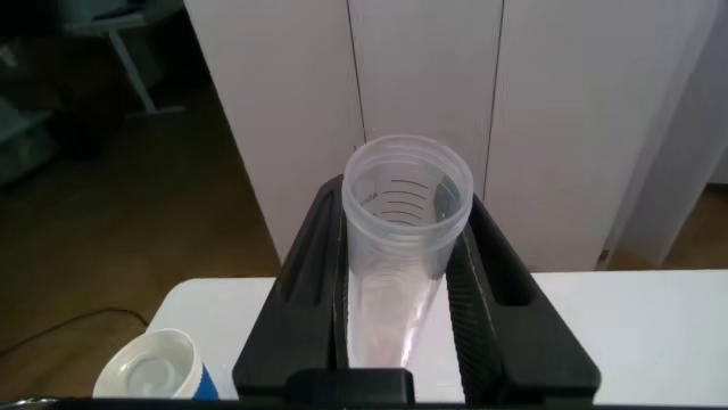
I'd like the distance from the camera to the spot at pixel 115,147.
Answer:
Maybe 2676 mm.
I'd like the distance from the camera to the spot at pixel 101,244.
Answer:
Maybe 1856 mm.
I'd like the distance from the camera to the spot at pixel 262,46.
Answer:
Maybe 902 mm.
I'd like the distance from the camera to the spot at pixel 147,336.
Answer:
Maybe 312 mm.
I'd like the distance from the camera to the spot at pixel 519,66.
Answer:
Maybe 945 mm.
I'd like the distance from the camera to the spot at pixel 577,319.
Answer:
Maybe 368 mm.
